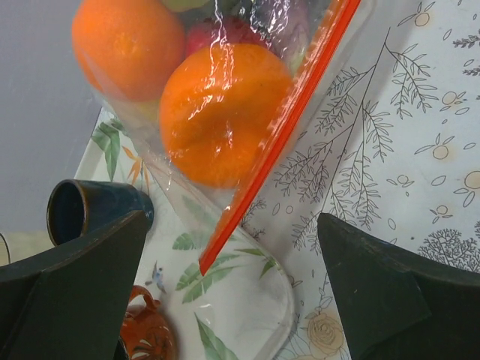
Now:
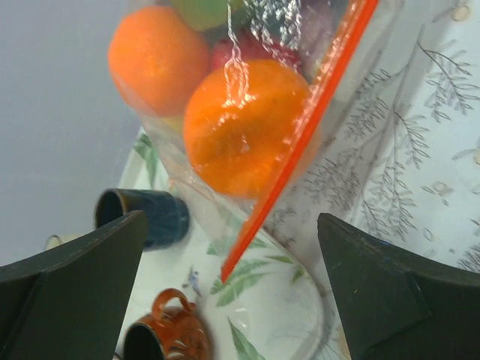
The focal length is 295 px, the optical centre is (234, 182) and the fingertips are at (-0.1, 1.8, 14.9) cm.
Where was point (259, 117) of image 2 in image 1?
[244, 101]
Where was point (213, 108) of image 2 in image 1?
[197, 89]
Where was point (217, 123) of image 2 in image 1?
[200, 105]
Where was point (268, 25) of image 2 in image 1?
[256, 8]
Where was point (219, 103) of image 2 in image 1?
[203, 83]
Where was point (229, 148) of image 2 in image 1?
[212, 132]
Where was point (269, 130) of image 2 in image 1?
[254, 115]
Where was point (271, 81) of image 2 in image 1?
[257, 64]
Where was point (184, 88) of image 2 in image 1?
[159, 70]
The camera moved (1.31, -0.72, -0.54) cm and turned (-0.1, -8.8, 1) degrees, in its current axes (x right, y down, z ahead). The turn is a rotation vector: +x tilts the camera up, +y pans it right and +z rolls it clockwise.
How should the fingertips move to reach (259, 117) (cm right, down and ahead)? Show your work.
Match in image 1: (244, 101)
Lens distortion: small
Without the rotation = (244, 101) rotated by (0.1, 8.8, -1) degrees = (289, 99)
Disparity in x = 289 - 259 = 30 px
Pixels from centre = 289 - 234 = 55 px
Depth = (focal length * move right - pixels from centre * move ahead) / disparity = (295 * 1.31 - 55 * (-0.54)) / 30 = (386.45 - (-29.7)) / 30 = 416.15 / 30 = 13.9 cm
Right of the camera = (x - centre x) * depth / focal length = (259 - 234) * 13.9 / 295 = 1.2 cm
Down from the camera = (y - centre y) * depth / focal length = (117 - 182) * 13.9 / 295 = -3.1 cm
Offset = (right, down, depth) - fingertips = (1.2, -3.1, 13.9) - (-0.1, 1.8, 14.9) = (1.3, -4.9, -1.0) cm
Between the fingers? no
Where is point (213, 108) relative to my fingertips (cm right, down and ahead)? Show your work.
Match in image 1: (197, 89)
Lens distortion: small
Without the rotation = (197, 89) rotated by (0.1, 8.8, -1) degrees = (241, 89)
Disparity in x = 241 - 213 = 28 px
Pixels from centre = 241 - 234 = 7 px
Depth = (focal length * move right - pixels from centre * move ahead) / disparity = (295 * 1.31 - 7 * (-0.54)) / 28 = (386.45 - (-3.78)) / 28 = 390.23 / 28 = 13.9 cm
Right of the camera = (x - centre x) * depth / focal length = (213 - 234) * 13.9 / 295 = -1.0 cm
Down from the camera = (y - centre y) * depth / focal length = (108 - 182) * 13.9 / 295 = -3.5 cm
Offset = (right, down, depth) - fingertips = (-1.0, -3.5, 13.9) - (-0.1, 1.8, 14.9) = (-0.9, -5.3, -1.0) cm
Between the fingers? no
